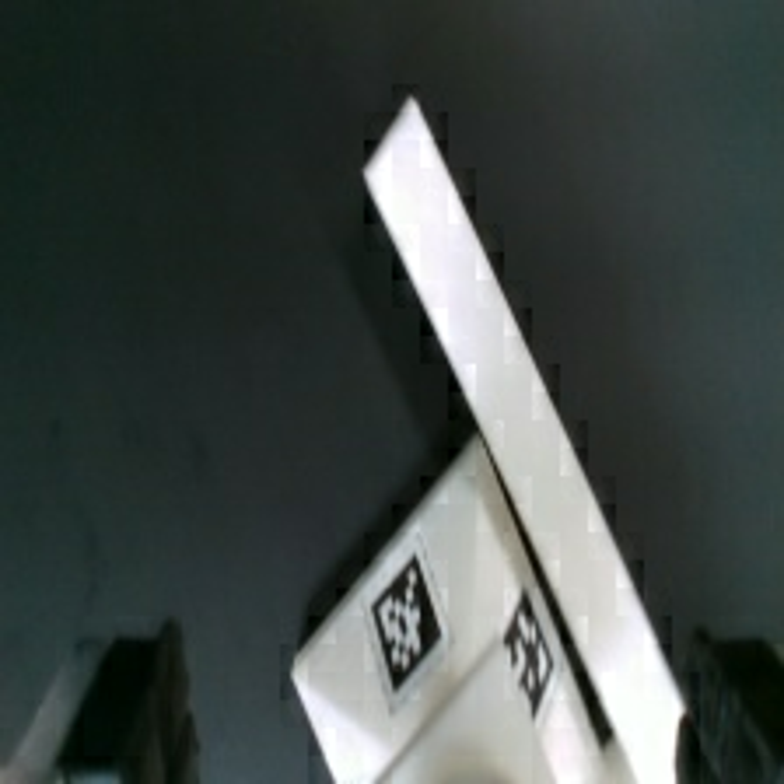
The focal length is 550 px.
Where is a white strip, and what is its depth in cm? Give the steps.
Pixel: (418, 201)
Endpoints: (500, 459), (560, 432)
Size in pixels = sqrt((560 - 500)**2 + (459 - 432)**2) = 66 px
Actual size ~ 2.0 cm
Distance from the camera = focal length * actual size / size in pixels = 550 * 2.0 / 66 = 16.7 cm
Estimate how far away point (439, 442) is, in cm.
21.0
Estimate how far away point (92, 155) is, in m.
0.201
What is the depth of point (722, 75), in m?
0.204
